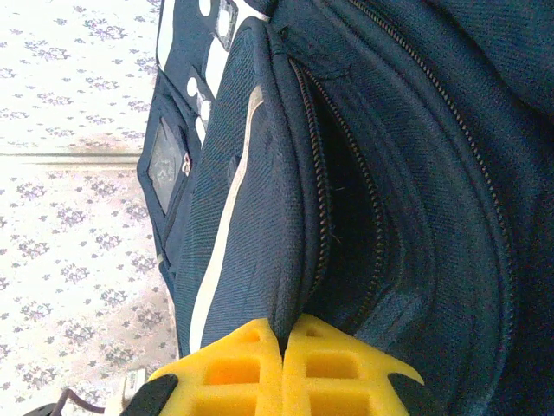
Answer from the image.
How far away does point (x=328, y=93) sit from the point where this was shot? Say it as you would aloud.
eleven centimetres

From the camera, how far is point (x=157, y=292)? Say it as you would aloud.
seventy-two centimetres

Is it the case that point (x=144, y=340) lies farther from the camera than point (x=495, y=285)? Yes or no?
yes

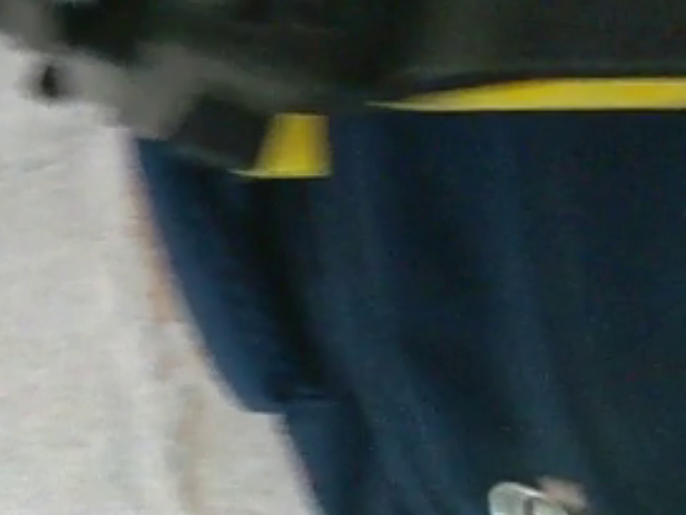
How far away does point (x=471, y=249) sit from the point where this was shot? Say it as you would aloud.
twenty centimetres

From the camera, how far is point (x=679, y=425)? Say it as you would aloud.
nineteen centimetres

Is it the case that point (x=619, y=405) lies farther from the camera than point (x=383, y=91)? Yes or no?
yes

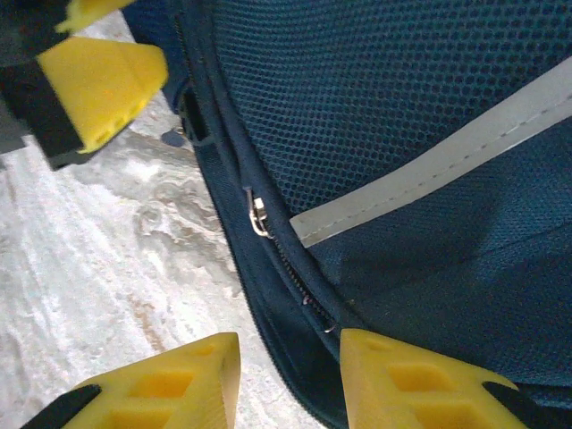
How far away does point (x=82, y=397) sit from the point where this was shot? Say it as you would aloud.
six centimetres

From the camera, how far is point (x=239, y=415)? Say it as you would aloud.
twenty centimetres

Is it the case that point (x=352, y=360) lies farther from the camera than point (x=107, y=21)? Yes or no?
no

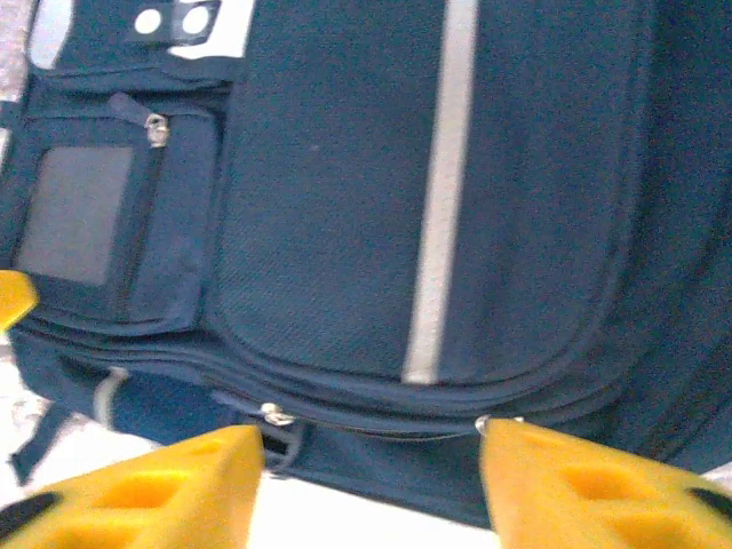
How far away does point (x=693, y=164) sit from the point where this was shot? Say it as you would aloud.
thirteen centimetres

From the camera, how far is point (x=126, y=113)? Say it as you would aloud.
twenty-three centimetres

Is it the case that point (x=383, y=321) lies farther from the camera than point (x=38, y=122)? Yes or no?
no

